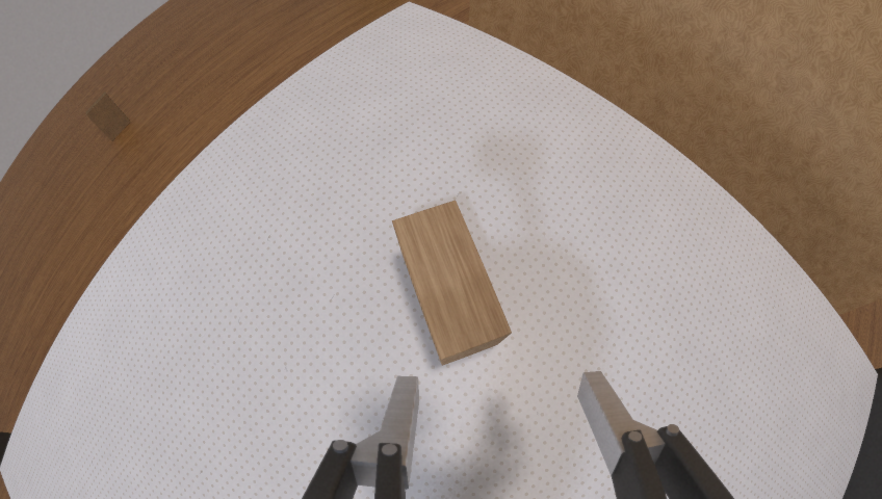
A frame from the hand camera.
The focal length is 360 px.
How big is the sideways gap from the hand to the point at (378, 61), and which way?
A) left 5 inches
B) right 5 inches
A)
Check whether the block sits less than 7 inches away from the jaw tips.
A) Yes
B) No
A)
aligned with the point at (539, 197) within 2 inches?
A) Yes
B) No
B)
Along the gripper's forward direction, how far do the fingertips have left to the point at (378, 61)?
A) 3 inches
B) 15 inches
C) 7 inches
B)
